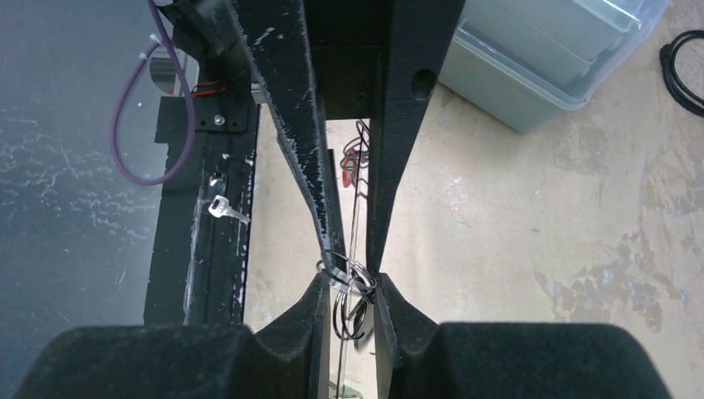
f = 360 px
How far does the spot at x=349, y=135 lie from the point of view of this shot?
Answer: Approx. 48.1 centimeters
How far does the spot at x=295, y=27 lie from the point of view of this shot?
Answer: Approx. 9.9 centimeters
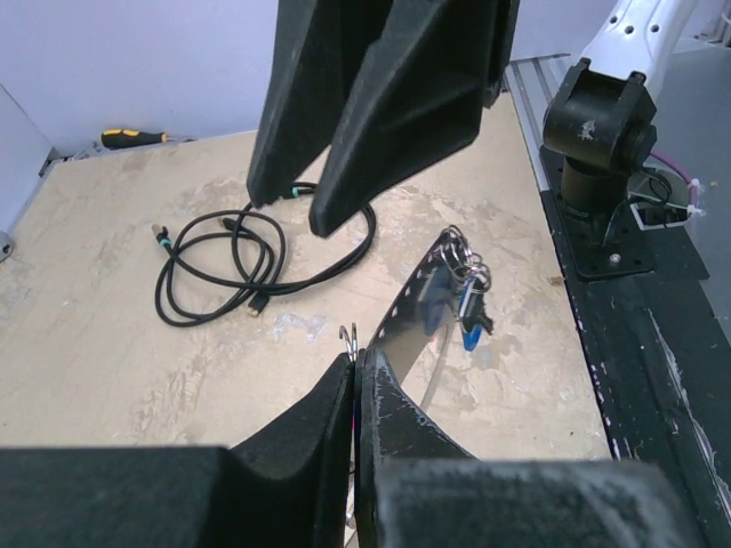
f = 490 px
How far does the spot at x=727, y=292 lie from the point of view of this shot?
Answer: Approx. 41.4 centimeters
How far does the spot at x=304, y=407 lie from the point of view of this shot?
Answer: Approx. 10.1 centimeters
